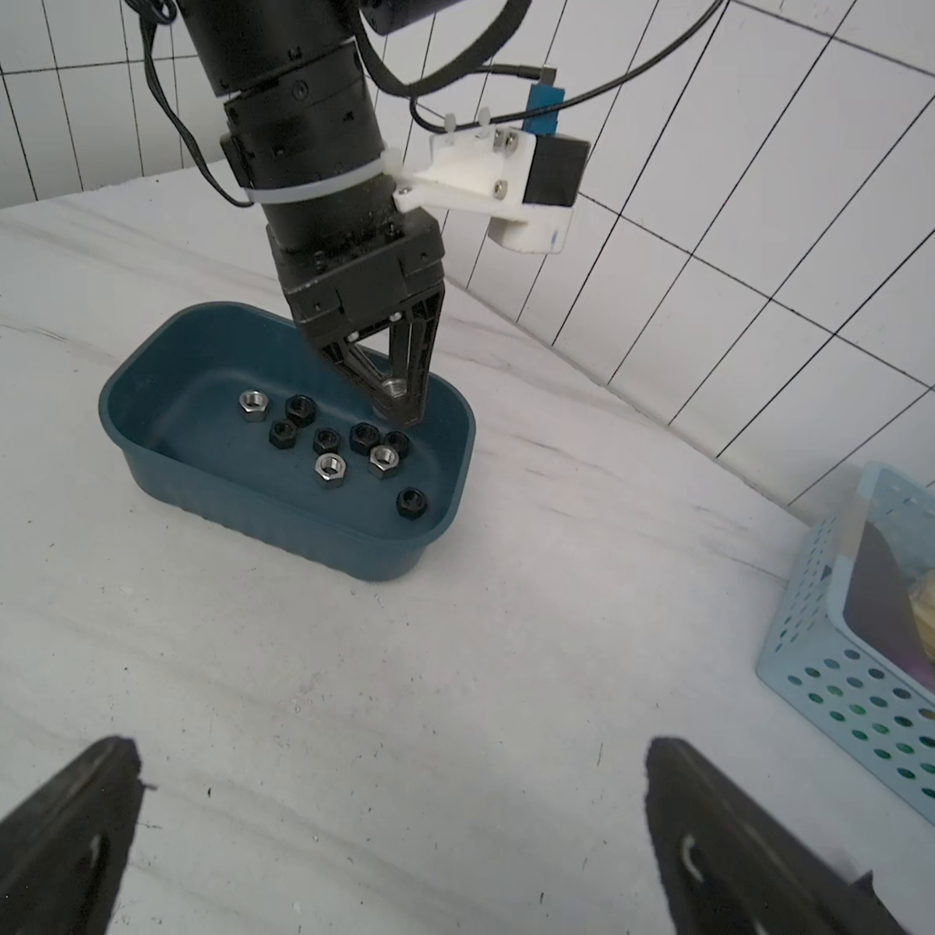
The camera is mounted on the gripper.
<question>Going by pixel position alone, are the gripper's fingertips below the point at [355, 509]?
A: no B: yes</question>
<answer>B</answer>
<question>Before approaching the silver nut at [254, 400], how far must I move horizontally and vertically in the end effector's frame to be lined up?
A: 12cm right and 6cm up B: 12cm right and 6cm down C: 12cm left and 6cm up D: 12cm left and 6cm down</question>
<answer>D</answer>
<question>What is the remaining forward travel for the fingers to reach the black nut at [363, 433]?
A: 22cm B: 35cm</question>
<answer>B</answer>
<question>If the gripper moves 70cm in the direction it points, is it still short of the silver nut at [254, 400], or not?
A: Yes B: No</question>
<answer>B</answer>
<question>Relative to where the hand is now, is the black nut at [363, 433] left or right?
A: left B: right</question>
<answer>A</answer>
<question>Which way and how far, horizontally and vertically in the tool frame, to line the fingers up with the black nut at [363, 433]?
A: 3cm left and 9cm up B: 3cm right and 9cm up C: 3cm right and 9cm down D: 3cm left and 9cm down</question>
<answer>D</answer>
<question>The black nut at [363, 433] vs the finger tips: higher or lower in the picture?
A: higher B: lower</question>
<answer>A</answer>
